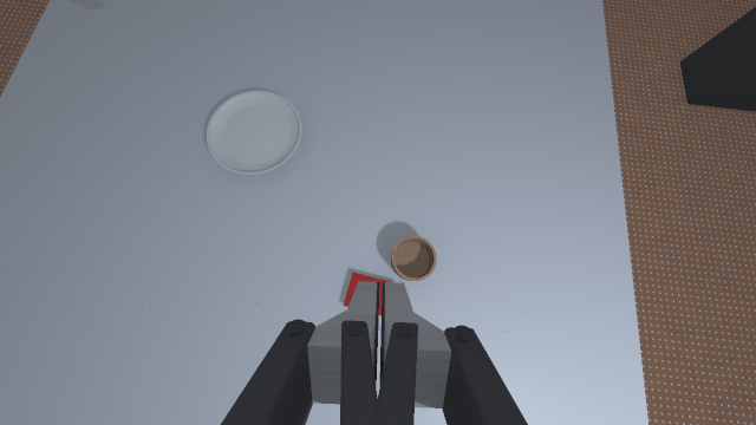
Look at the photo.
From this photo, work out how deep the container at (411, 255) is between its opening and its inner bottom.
27 mm
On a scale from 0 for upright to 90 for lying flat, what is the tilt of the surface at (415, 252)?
90°
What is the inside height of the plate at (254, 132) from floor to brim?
8 mm
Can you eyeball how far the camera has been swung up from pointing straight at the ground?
15°
